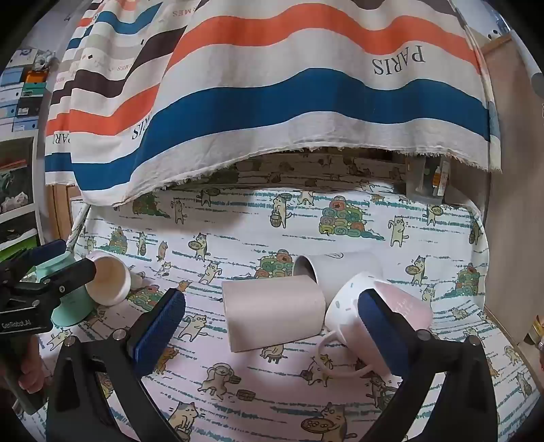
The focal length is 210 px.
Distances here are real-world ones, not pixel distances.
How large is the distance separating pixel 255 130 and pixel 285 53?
5.18 inches

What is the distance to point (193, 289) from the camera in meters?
0.31

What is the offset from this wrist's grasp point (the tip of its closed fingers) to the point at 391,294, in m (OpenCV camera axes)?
(0.109, 0.023, 0.033)

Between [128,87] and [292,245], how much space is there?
0.49 meters

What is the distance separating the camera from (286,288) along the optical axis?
20.9 centimetres

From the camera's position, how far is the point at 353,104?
0.792ft

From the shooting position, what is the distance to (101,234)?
1.374 feet

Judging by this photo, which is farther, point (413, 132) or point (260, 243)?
point (260, 243)

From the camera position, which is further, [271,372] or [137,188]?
[137,188]

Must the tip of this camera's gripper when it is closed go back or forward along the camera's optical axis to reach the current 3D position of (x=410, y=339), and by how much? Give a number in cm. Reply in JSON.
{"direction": "back", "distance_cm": 7.0}

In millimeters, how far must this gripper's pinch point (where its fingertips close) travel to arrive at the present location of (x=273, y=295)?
74

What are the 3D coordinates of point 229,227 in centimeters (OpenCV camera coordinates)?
(-7.2, -0.4, 35.4)

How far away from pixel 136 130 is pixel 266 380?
0.47 meters

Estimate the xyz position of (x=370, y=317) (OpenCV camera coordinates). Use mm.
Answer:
(50, 44, 91)

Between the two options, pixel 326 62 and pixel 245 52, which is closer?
pixel 326 62

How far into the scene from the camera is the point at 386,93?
0.851 ft

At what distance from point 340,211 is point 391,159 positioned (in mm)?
248

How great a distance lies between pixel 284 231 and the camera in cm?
33.7

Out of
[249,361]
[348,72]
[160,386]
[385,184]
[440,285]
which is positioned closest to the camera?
[160,386]

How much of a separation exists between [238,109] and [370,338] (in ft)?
1.01

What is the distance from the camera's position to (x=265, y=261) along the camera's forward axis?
0.35 metres

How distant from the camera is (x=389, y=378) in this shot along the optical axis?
145 millimetres

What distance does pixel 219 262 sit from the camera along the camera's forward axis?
36.7 centimetres

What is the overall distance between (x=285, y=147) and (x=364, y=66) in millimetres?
205

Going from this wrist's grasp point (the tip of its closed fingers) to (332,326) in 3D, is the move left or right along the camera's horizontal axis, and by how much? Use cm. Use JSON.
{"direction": "right", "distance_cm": 6.0}

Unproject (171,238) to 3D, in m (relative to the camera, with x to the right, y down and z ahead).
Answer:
(-0.200, 0.019, 0.384)

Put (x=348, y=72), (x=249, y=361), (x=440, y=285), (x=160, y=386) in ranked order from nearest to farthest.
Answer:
(x=160, y=386) → (x=249, y=361) → (x=348, y=72) → (x=440, y=285)
